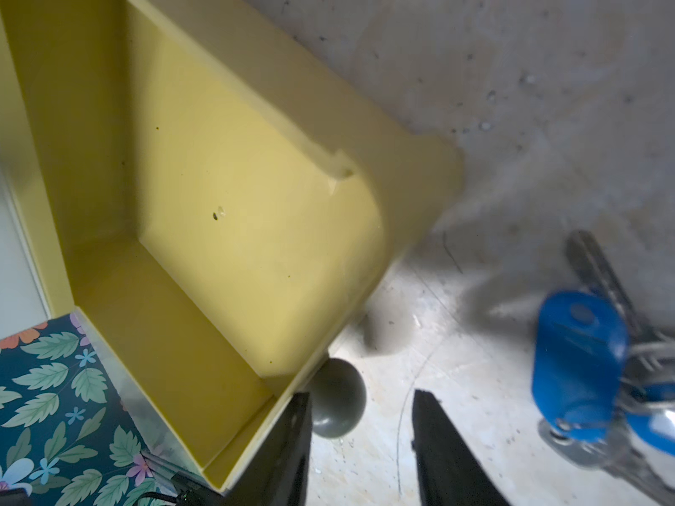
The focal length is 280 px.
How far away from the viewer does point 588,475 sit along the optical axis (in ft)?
0.322

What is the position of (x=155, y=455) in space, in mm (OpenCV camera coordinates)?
(-363, 378, 598)

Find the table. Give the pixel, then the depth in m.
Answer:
(484, 386), 0.111 m

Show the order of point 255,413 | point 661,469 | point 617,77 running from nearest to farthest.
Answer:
point 617,77 → point 661,469 → point 255,413

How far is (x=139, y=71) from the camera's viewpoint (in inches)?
5.92

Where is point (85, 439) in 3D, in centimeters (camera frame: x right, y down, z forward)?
(-53.2, 36.7, 64.0)

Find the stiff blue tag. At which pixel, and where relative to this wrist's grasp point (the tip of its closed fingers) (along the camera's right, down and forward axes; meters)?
(576,355), offset (0.068, -0.019, -0.011)

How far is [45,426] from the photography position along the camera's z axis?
2.006 feet

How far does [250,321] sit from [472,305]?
13.4cm

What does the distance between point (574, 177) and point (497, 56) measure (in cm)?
3.8

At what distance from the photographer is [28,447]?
0.592m

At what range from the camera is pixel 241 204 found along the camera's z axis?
144mm

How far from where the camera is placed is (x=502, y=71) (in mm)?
75

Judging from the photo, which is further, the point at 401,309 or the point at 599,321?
the point at 401,309

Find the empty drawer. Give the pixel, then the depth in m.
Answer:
(242,219), 0.148 m

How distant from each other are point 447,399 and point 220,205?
0.143m

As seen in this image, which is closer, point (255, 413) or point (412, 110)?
point (412, 110)

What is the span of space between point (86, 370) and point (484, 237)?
87.4 cm

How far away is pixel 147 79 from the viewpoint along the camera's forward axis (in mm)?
150

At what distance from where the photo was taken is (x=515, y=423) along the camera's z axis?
10.8cm
